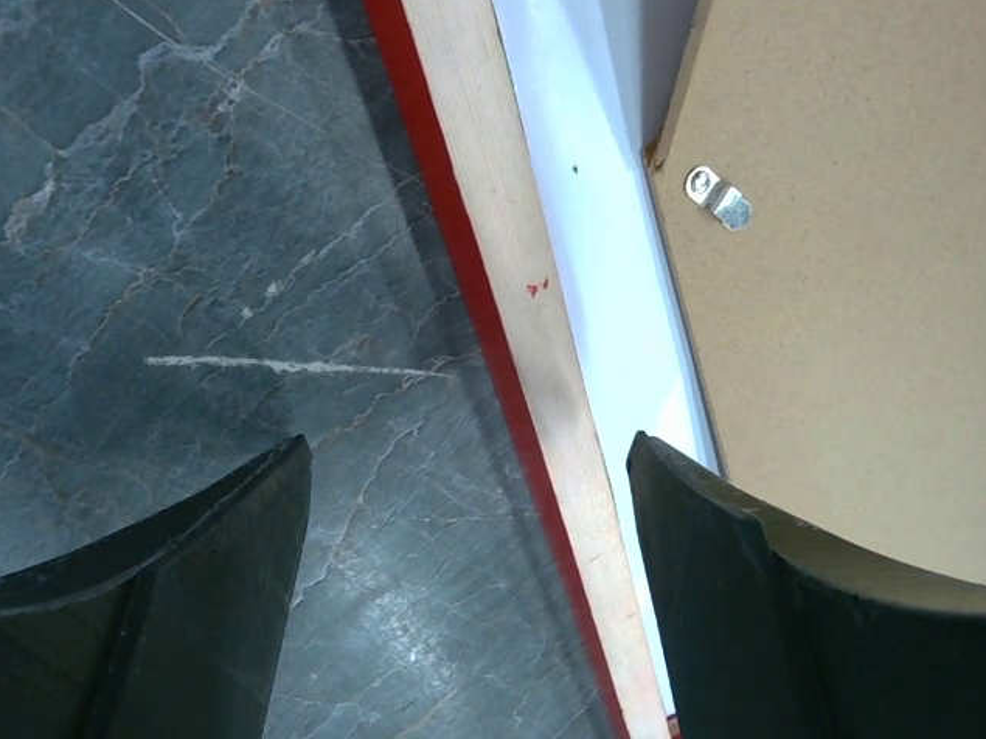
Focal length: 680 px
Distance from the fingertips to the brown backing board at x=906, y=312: 17.1 centimetres.
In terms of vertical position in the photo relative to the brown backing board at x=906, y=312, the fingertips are further down.
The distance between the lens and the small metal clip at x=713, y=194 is 16.9 centimetres.
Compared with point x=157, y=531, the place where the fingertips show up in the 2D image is higher.
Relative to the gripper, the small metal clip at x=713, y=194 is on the right.
